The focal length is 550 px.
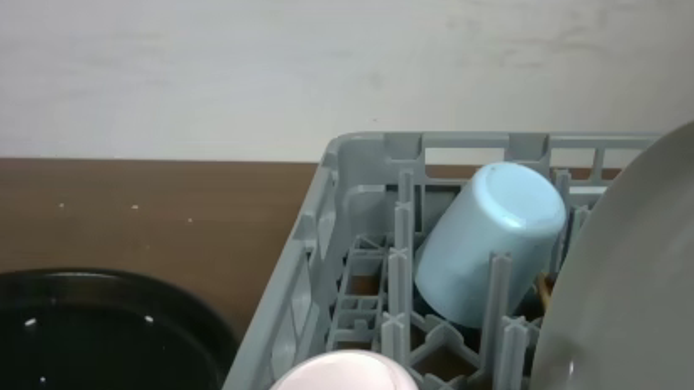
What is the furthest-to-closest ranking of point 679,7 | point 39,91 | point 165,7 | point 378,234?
point 39,91 > point 165,7 > point 679,7 > point 378,234

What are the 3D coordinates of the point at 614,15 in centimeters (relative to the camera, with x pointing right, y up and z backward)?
(26.9, 18.0, -53.8)

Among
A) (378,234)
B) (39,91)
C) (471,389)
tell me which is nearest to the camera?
(471,389)

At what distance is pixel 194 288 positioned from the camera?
0.436m

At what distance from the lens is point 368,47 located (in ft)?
1.929

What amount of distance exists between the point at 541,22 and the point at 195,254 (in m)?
0.406

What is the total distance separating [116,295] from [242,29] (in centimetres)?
31.9

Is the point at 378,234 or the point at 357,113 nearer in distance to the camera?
the point at 378,234

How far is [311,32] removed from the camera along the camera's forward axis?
0.590 metres

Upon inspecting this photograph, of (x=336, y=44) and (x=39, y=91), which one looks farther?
(x=39, y=91)

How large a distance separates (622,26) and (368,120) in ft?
0.921

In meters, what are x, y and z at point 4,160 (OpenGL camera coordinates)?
(-0.425, 0.042, -0.710)

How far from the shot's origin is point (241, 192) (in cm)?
58.8

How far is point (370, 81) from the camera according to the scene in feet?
1.978

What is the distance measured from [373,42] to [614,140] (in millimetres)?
278

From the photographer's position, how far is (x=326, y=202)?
353 mm

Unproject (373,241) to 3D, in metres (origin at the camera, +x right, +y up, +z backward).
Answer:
(0.023, -0.038, -0.441)

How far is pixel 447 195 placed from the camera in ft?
1.380

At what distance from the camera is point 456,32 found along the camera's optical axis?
56.8 cm

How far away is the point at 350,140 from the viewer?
0.418 metres

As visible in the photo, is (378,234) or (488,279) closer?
(488,279)

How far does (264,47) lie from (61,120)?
0.898 ft

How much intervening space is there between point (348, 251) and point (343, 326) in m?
0.075
